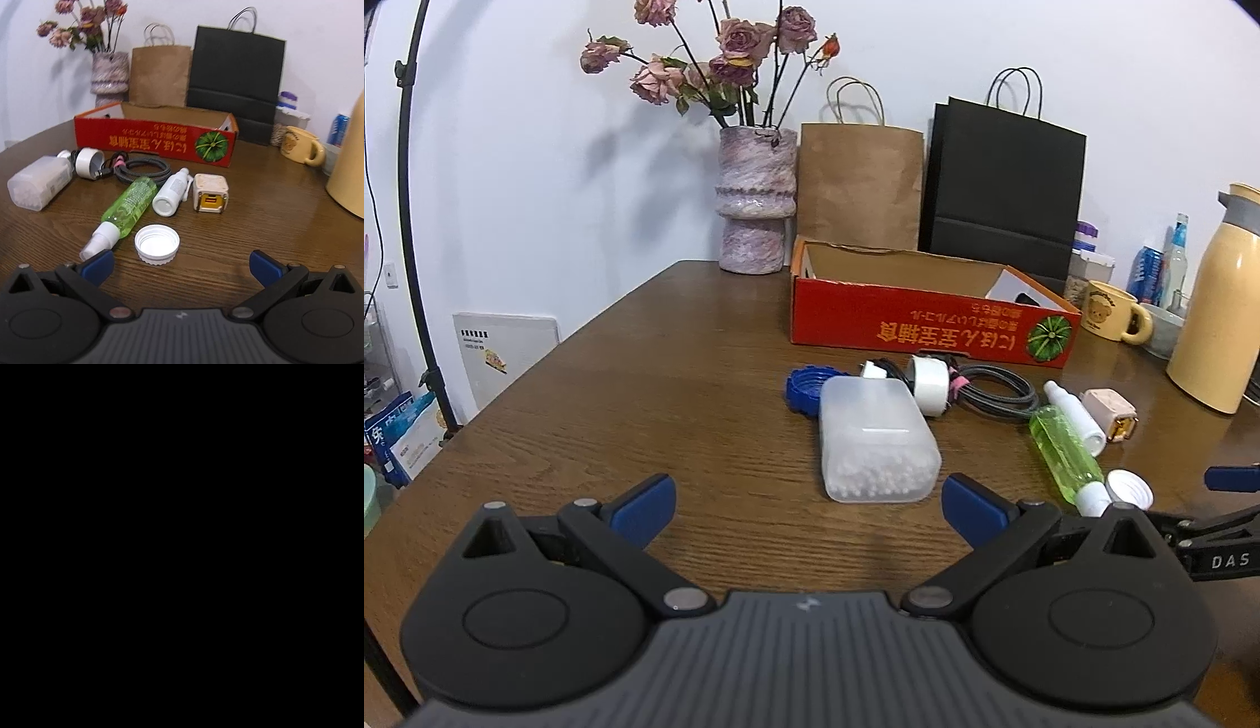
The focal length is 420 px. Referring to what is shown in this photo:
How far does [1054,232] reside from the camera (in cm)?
58.6

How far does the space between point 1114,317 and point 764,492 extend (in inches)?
25.04

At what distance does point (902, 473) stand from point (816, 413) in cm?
9.6

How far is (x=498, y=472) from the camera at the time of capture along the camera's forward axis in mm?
221

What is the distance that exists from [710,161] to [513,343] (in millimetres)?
702

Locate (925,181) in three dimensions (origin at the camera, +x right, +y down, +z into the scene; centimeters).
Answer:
(20.5, -34.2, 66.4)

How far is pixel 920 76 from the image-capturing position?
1.932 ft

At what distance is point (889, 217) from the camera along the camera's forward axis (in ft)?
2.12

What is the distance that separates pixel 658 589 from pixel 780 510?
0.17 meters

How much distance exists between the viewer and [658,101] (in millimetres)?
462

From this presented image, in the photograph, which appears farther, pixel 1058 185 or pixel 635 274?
pixel 635 274

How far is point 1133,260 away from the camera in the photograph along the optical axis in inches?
27.12

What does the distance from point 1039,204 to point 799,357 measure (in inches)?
19.46

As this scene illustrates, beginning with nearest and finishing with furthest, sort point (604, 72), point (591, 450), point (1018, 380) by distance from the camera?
point (591, 450) → point (1018, 380) → point (604, 72)

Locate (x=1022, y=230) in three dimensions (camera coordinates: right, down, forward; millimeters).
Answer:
(348, -236, 594)

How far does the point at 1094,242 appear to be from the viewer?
594 millimetres

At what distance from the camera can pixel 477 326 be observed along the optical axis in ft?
2.90

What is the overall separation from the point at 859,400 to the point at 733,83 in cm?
50.8

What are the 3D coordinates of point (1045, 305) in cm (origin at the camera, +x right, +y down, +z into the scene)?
(30.9, -8.9, 48.2)

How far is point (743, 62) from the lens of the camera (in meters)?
0.44

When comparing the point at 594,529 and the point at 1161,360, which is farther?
the point at 1161,360

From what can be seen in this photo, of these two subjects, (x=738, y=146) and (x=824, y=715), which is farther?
(x=738, y=146)

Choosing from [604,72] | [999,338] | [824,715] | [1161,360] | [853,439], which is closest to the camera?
[824,715]
